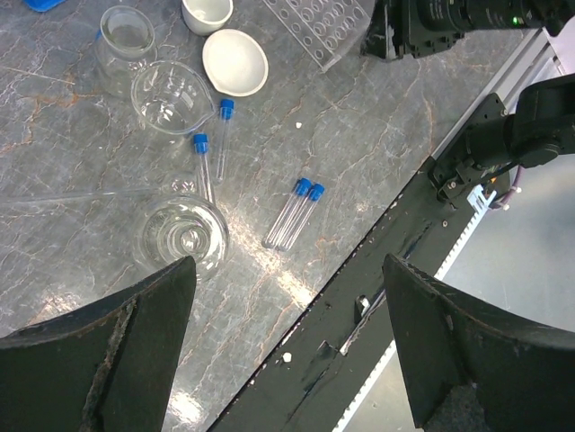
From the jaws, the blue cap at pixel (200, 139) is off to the left as seen in the photo.
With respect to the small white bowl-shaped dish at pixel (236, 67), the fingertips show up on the right side of the frame.
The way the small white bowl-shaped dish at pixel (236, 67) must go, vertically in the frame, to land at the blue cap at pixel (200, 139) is down.
